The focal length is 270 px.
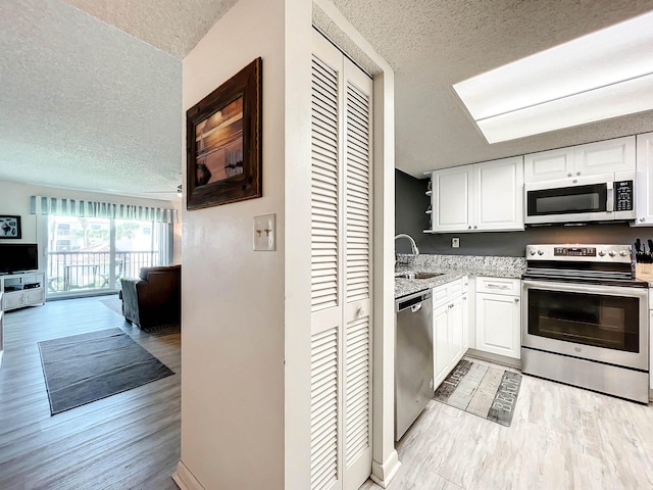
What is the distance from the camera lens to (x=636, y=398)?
2.05 meters

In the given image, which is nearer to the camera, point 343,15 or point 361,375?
point 343,15

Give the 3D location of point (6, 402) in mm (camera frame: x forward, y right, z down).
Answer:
(2047, -2398, 1182)

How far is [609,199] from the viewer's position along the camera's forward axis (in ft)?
7.78

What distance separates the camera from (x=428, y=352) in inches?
74.0

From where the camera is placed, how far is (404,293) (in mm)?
1637

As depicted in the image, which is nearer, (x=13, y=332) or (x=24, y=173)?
(x=13, y=332)

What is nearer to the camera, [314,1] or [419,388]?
[314,1]

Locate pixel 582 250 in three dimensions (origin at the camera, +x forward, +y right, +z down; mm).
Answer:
(2648, 2479, 54)

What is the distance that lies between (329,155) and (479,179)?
2.62 metres

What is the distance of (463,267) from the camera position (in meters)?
3.36

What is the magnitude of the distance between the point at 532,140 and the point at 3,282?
776 centimetres

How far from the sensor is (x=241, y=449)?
102 centimetres

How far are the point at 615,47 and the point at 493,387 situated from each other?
2482 millimetres

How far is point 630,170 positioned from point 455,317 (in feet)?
6.30

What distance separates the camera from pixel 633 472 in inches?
56.2

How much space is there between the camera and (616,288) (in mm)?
2135

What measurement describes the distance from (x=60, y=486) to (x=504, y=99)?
3.71m

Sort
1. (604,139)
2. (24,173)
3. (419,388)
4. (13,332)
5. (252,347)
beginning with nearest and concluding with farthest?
(252,347) < (419,388) < (604,139) < (13,332) < (24,173)

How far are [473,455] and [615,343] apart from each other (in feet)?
5.29

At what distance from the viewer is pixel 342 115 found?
1223 millimetres

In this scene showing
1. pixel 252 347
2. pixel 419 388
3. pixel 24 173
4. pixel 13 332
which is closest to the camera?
pixel 252 347

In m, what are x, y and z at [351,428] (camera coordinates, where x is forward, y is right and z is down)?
(1.28, 0.12, 0.86)
